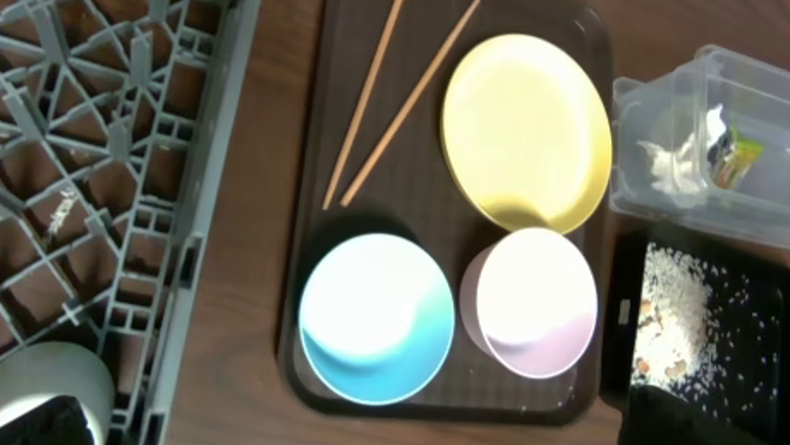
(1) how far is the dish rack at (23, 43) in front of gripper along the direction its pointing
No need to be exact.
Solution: Approximately 31 centimeters.
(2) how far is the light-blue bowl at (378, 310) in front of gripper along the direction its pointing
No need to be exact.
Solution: Approximately 30 centimeters.
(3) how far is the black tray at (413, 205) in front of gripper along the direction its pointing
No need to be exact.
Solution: Approximately 36 centimeters.
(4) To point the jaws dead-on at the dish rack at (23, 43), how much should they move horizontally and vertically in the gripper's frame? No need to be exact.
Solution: 21 centimeters left, 2 centimeters up.
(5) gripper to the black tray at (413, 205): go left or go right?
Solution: Right.
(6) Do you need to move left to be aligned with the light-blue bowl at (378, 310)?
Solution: No.
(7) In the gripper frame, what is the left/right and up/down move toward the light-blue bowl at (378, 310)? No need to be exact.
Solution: 3 centimeters right, 19 centimeters down.
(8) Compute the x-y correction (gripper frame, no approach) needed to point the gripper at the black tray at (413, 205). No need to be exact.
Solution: 6 centimeters right, 12 centimeters down.
